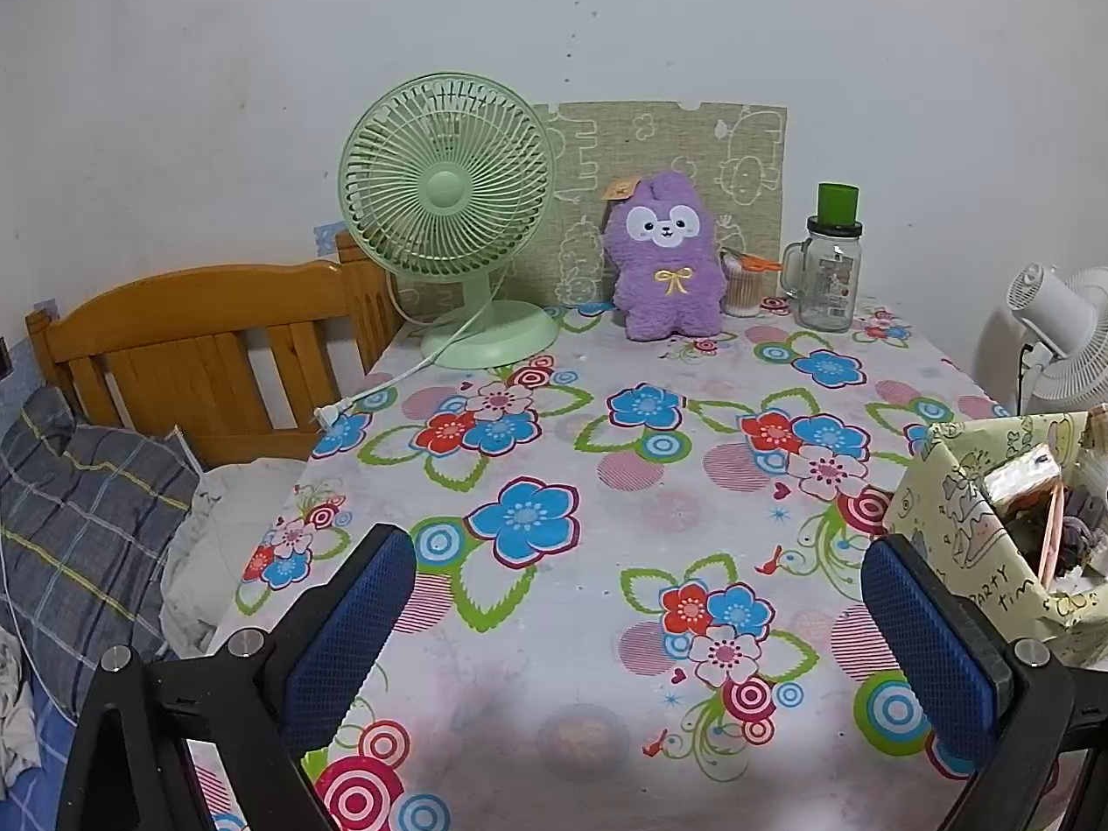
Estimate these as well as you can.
Is the breadth of the purple plush toy smaller than 200 mm?
Yes.

which one closer to camera, the purple plush toy or the green desk fan?
green desk fan

How far away from the viewer does the wooden bed headboard sit in mm? Leave out the unit.
670

